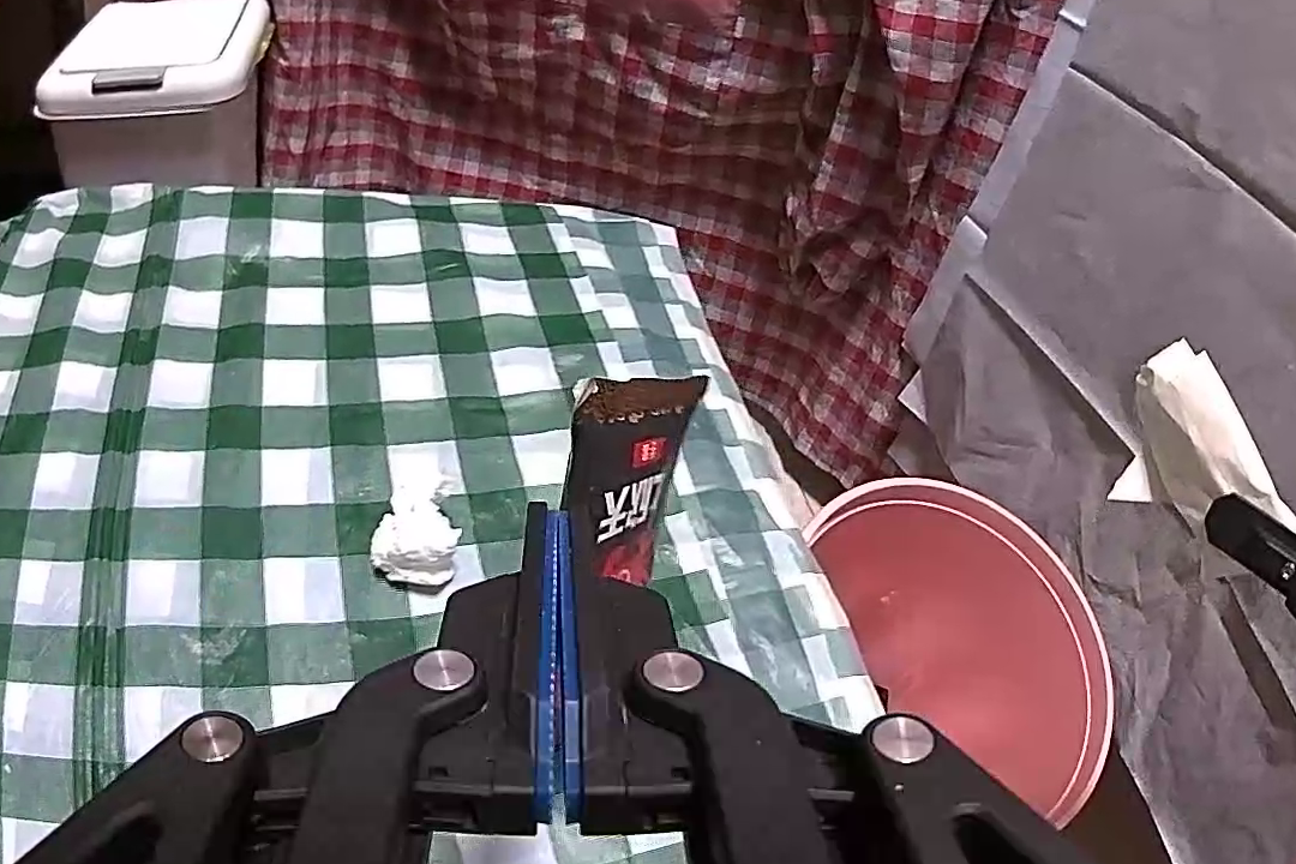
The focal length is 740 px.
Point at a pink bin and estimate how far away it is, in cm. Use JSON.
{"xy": [975, 627], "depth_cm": 44.8}
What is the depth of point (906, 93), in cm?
50.0
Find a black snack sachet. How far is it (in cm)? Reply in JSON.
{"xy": [628, 426], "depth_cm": 14.1}
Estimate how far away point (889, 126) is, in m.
0.543
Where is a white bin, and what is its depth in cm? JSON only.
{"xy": [154, 90], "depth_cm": 50.4}
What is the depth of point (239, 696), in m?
0.238
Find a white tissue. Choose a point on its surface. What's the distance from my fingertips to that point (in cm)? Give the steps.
Where the fingertips would meet: pixel (558, 531), depth: about 13.1 cm
White tissue: pixel (414, 540), depth: about 27.7 cm
Ahead = object depth - fingertip depth = 27.7 - 13.1 = 14.6 cm
Right of the fingertips: about -5.6 cm
Down from the fingertips: about 4.4 cm
Total distance = sqrt(ahead^2 + right^2 + down^2) = sqrt(14.6^2 + (-5.6)^2 + 4.4^2) = 16.2 cm
